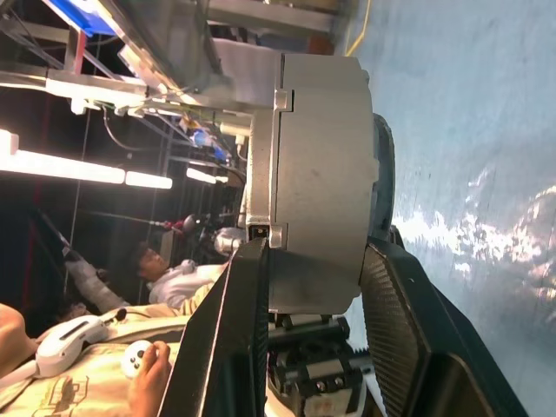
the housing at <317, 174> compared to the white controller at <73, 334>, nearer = The housing
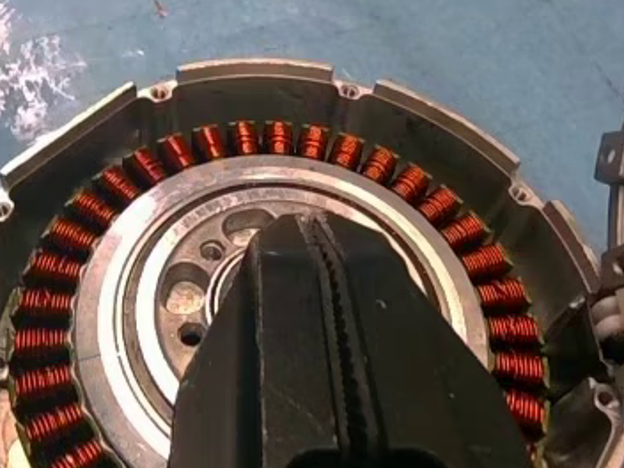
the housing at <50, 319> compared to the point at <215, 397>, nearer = The point at <215, 397>
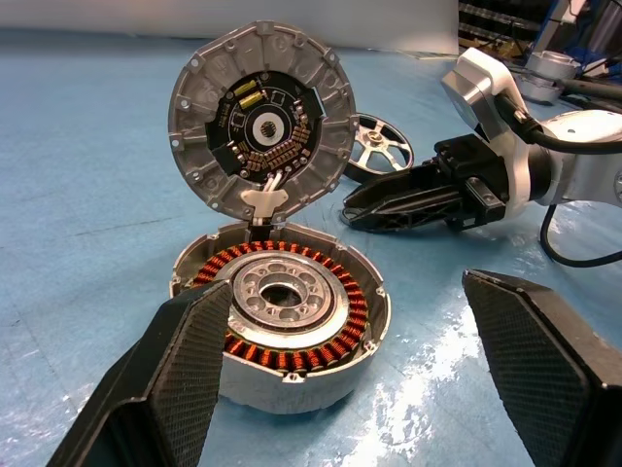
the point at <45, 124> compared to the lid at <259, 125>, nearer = The lid at <259, 125>
